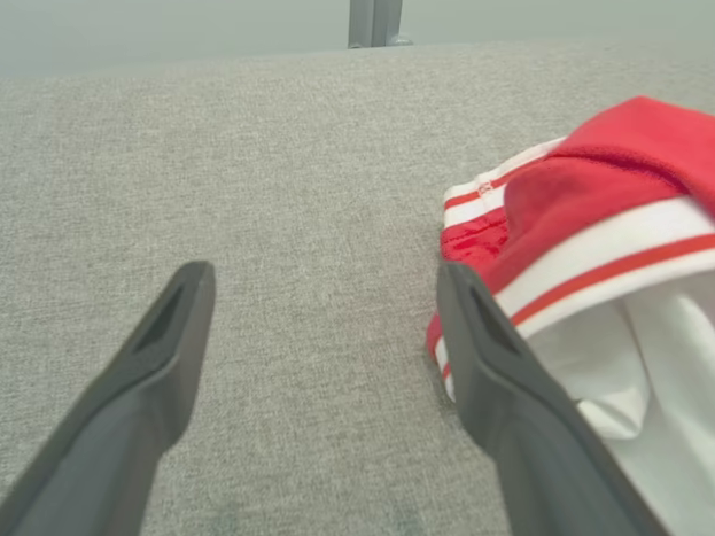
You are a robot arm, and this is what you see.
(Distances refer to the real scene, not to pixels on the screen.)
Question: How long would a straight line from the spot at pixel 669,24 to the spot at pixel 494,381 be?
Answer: 93.7cm.

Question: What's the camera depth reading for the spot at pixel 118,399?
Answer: 7.1cm.

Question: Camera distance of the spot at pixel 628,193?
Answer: 13.0cm.

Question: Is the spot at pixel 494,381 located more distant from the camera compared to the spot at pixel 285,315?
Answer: No.

